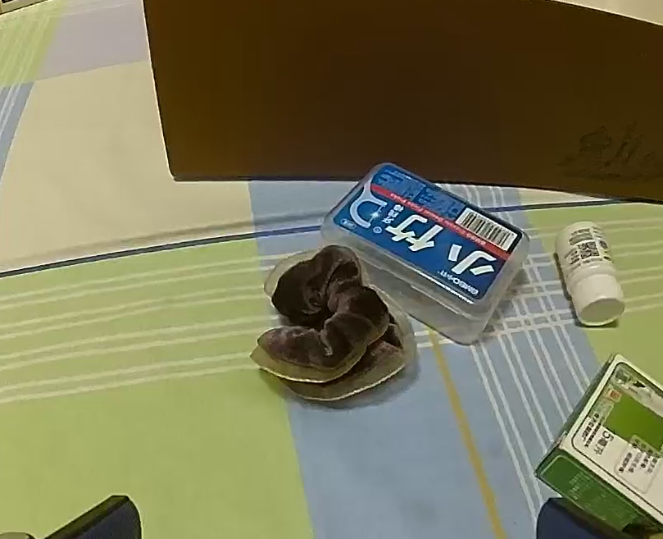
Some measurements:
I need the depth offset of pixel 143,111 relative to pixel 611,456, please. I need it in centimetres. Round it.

approx. 16 centimeters

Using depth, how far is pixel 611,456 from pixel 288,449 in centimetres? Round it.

approx. 13 centimeters

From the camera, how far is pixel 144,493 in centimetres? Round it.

approx. 22 centimeters

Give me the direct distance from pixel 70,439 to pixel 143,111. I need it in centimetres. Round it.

approx. 21 centimeters

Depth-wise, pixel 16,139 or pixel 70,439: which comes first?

pixel 70,439

